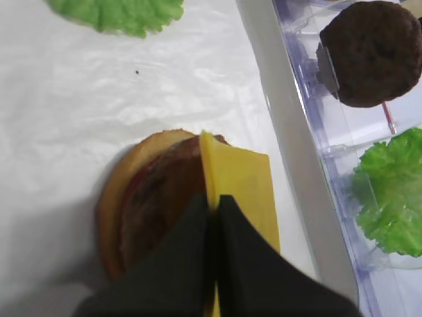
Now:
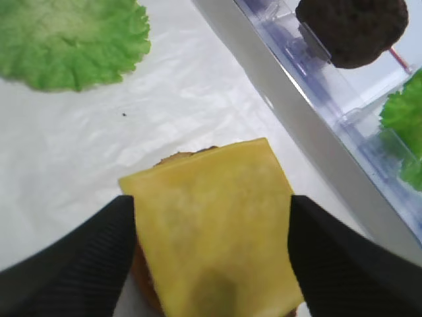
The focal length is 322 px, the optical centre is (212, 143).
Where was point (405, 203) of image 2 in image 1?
[352, 245]
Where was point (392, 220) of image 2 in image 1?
[343, 256]
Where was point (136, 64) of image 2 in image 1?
[163, 26]
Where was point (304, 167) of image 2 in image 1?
[283, 182]
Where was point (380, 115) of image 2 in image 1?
[360, 158]
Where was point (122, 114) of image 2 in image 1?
[136, 71]
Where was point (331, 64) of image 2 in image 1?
[334, 95]
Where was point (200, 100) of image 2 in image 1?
[212, 86]
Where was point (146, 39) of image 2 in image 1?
[180, 5]
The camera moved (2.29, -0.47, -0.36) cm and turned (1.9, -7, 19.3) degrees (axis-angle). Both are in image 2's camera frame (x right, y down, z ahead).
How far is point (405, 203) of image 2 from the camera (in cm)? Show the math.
Match in image 1: (352, 245)
Lens distortion: small
Without the rotation = (352, 245) rotated by (-1.9, 7, -19.3) degrees = (433, 201)
Parallax in x = 433 - 405 = 28 px
Pixels from centre = 433 - 212 = 221 px
Depth = (focal length * move right - pixels from centre * move ahead) / parallax = (322 * 2.29 - 221 * (-0.36)) / 28 = (737.38 - (-79.56)) / 28 = 816.94 / 28 = 29.2 cm
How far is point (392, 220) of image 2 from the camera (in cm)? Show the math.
Match in image 1: (343, 256)
Lens distortion: small
Without the rotation = (343, 256) rotated by (-1.9, 7, -19.3) degrees = (428, 215)
Parallax in x = 428 - 392 = 36 px
Pixels from centre = 428 - 212 = 216 px
Depth = (focal length * move right - pixels from centre * move ahead) / parallax = (322 * 2.29 - 216 * (-0.36)) / 36 = (737.38 - (-77.76)) / 36 = 815.14 / 36 = 22.6 cm
